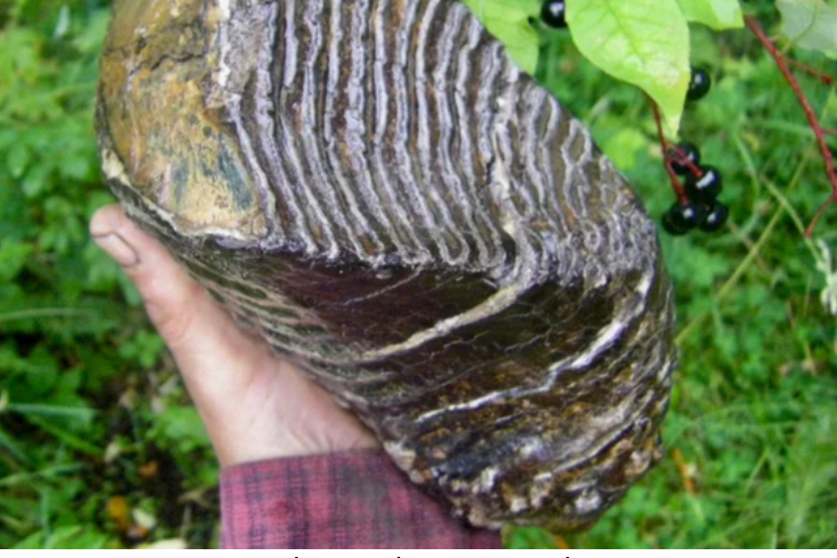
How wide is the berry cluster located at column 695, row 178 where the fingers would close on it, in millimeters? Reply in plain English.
A gripper closing on the berry cluster located at column 695, row 178 needs an opening of about 16 millimeters.
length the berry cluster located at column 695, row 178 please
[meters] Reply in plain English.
Physically, the berry cluster located at column 695, row 178 is about 0.054 meters in length.
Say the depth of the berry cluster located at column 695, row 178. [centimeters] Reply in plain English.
The distance from the camera to the berry cluster located at column 695, row 178 is 46.8 centimeters.
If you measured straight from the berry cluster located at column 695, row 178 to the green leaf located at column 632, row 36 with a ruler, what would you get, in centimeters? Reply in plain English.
Taking depth into account, the berry cluster located at column 695, row 178 and the green leaf located at column 632, row 36 are 8.6 centimeters apart.
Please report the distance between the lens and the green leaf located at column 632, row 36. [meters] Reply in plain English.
The green leaf located at column 632, row 36 has a depth from the camera of 0.399 meters.
